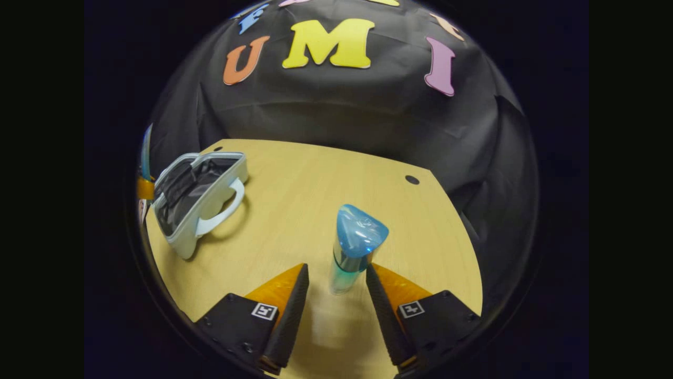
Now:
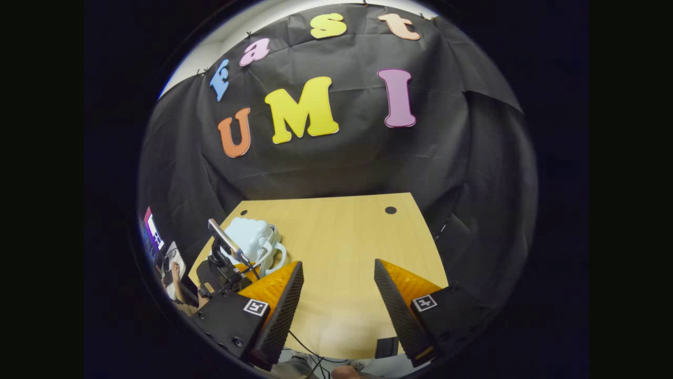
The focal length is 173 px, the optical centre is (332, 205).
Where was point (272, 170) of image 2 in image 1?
[270, 100]
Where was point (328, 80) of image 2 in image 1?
[371, 23]
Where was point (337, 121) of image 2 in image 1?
[370, 58]
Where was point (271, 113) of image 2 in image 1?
[292, 39]
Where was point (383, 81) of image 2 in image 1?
[429, 45]
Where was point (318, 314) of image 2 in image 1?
hidden
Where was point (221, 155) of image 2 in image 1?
[218, 83]
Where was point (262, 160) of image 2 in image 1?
[260, 87]
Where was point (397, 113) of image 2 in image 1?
[438, 76]
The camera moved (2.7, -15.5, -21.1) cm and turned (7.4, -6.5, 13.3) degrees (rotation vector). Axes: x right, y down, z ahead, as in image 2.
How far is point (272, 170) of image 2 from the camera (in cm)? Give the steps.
Match in image 1: (270, 100)
Lens distortion: too large to triangulate
Estimated depth ≈ 90.4 cm
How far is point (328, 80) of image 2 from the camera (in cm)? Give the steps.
Match in image 1: (371, 23)
Lens distortion: too large to triangulate
Estimated depth ≈ 58.1 cm
